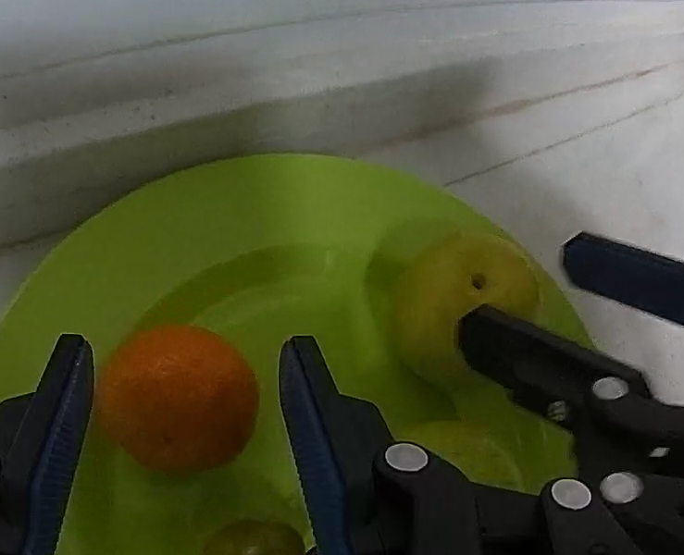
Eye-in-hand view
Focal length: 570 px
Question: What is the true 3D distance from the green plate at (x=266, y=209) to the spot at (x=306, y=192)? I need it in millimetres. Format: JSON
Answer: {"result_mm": 17}

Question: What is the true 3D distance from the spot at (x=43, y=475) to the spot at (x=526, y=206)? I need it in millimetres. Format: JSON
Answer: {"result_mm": 242}

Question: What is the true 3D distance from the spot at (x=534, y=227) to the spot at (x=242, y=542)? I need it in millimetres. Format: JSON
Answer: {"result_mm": 193}

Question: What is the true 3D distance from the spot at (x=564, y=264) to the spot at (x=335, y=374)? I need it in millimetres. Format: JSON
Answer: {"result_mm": 84}

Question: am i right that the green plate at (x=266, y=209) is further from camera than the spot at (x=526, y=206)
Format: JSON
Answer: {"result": false}

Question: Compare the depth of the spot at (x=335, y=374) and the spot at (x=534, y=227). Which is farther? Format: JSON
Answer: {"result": "spot at (x=534, y=227)"}

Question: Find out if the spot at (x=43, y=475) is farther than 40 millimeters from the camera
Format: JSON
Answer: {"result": true}

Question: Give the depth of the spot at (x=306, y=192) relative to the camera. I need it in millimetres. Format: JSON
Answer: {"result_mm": 200}

